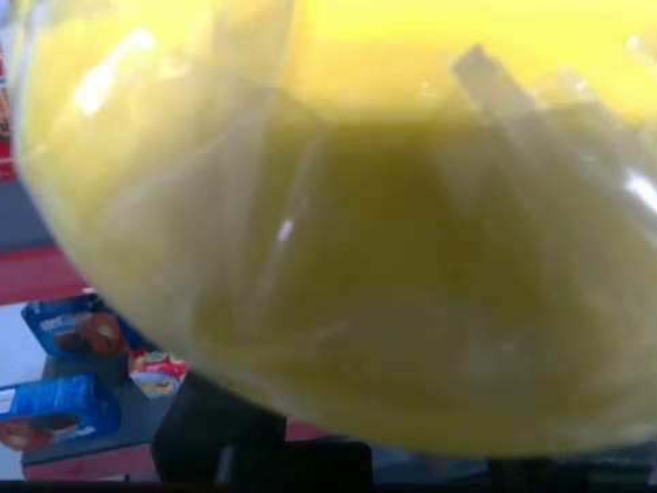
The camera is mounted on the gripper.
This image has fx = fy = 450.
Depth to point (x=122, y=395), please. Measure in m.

0.652 m

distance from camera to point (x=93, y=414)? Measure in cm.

57.7 cm

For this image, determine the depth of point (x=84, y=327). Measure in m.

0.651 m

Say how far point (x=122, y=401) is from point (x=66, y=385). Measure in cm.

10.3 cm

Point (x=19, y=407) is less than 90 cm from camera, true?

yes

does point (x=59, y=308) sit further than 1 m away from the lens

no

